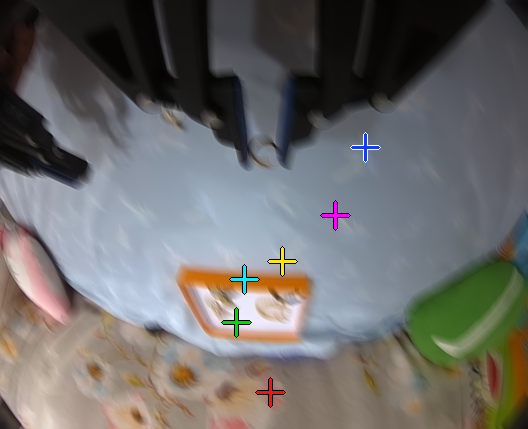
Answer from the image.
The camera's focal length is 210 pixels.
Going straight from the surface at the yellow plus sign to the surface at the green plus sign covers 241 mm.
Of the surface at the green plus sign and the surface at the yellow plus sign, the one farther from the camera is the surface at the green plus sign.
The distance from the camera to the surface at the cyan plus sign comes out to 313 mm.
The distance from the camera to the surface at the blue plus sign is 166 mm.
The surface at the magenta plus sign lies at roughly 225 mm from the camera.
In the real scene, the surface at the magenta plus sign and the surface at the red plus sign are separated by 452 mm, point to point.
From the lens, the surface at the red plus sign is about 376 mm away.
